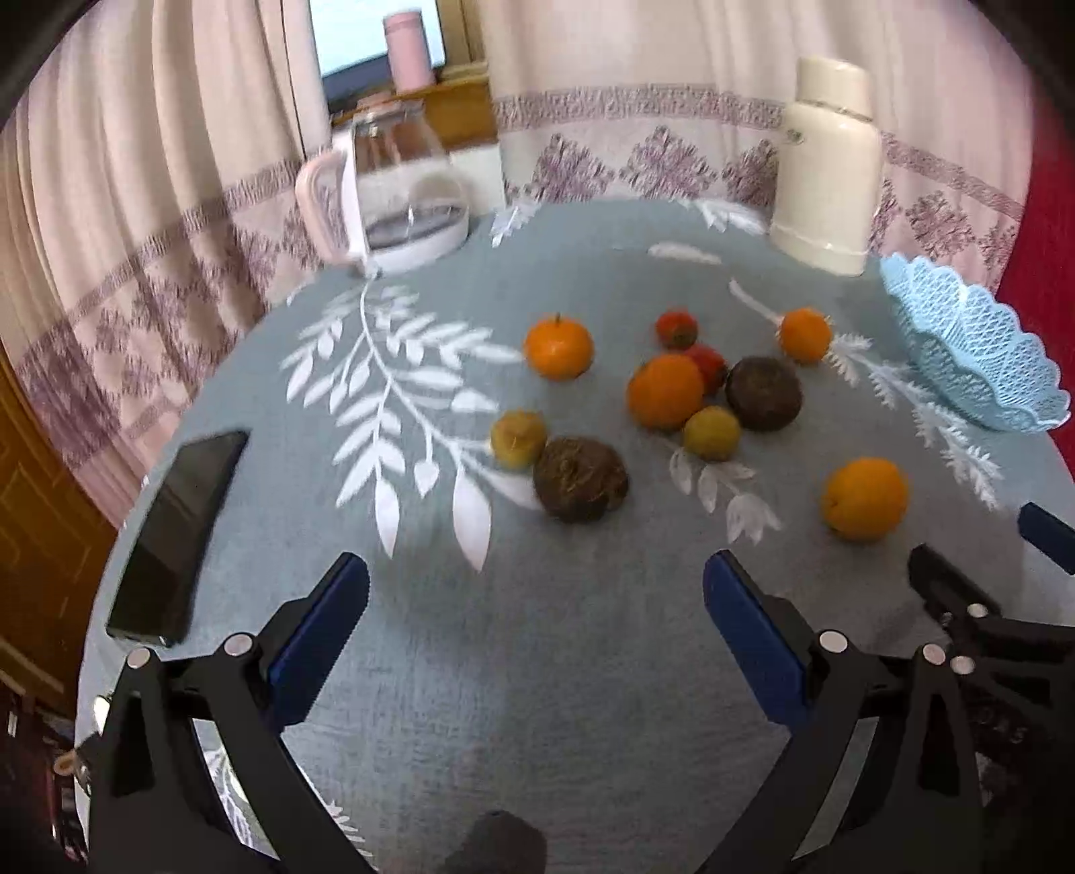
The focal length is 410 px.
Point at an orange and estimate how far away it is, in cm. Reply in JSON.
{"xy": [666, 390], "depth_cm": 19.1}
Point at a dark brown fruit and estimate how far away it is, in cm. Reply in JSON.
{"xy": [580, 477], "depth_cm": 16.9}
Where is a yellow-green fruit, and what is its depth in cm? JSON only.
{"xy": [711, 435], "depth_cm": 18.1}
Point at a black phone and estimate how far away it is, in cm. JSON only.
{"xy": [185, 532], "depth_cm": 17.8}
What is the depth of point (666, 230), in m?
0.40
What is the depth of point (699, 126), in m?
0.43
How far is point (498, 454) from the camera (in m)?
0.20
